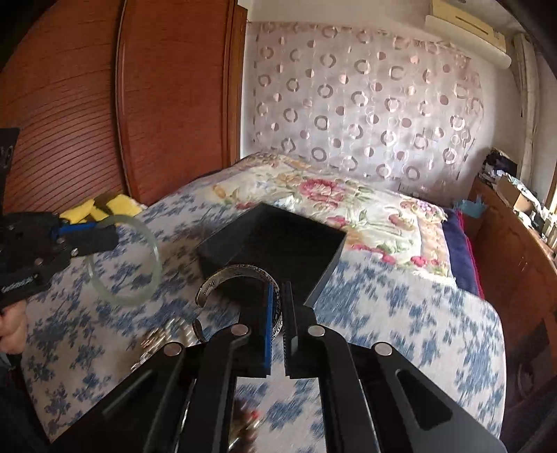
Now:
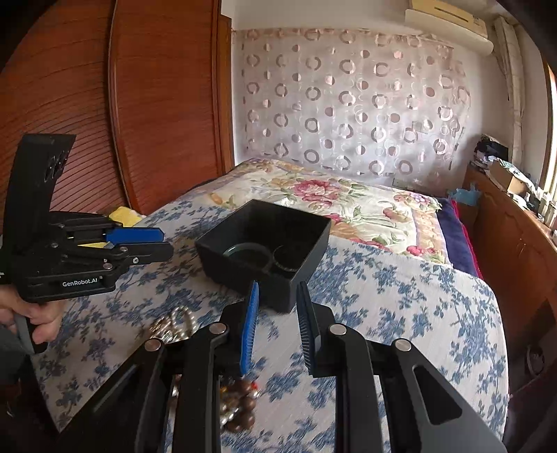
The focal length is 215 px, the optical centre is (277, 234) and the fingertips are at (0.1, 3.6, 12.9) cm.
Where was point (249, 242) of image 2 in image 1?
[253, 250]
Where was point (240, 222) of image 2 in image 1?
[245, 227]
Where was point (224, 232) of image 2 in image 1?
[227, 237]
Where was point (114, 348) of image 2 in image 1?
[103, 358]
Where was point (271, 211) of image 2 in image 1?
[280, 218]
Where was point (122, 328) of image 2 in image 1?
[112, 337]
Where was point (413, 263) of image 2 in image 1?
[424, 284]
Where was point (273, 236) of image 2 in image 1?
[279, 244]
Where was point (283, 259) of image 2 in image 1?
[290, 272]
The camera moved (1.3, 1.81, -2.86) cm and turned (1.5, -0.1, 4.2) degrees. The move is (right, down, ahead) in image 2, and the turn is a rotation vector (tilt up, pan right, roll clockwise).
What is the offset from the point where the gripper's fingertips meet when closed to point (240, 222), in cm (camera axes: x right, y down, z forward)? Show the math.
In image 1: (245, 227)
Lens distortion: small
With the camera's turn undone = (245, 227) rotated by (-1.5, 0.1, -4.2) degrees = (245, 235)
Parallax in y = 235 − 222 = 13 px
Pixels from centre = 235 − 234 = 1 px
Depth = (focal length × move down − pixels from centre × move ahead) / parallax = (215 × 1.81 − 1 × (-2.86)) / 13 = (389.15 − (-2.86)) / 13 = 392.01 / 13 = 30.2 cm
Right of the camera ≈ -5.3 cm
Down from the camera ≈ -1.8 cm
From the fingertips = (right, down, depth) − fingertips = (-5.3, -1.8, 30.2) − (0.1, 3.6, 12.9) = (-5.4, -5.4, 17.3) cm
If I closed now, would that point be between the fingertips? no
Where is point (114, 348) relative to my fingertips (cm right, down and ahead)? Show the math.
In image 1: (103, 358)
Lens distortion: too large to triangulate
Depth ≈ 16.7 cm
Right of the camera ≈ -18.7 cm
Down from the camera ≈ 13.0 cm
From the fingertips = (right, down, depth) − fingertips = (-18.7, 13.0, 16.7) − (0.1, 3.6, 12.9) = (-18.8, 9.4, 3.8) cm
If I closed now, would that point be between the fingertips? no
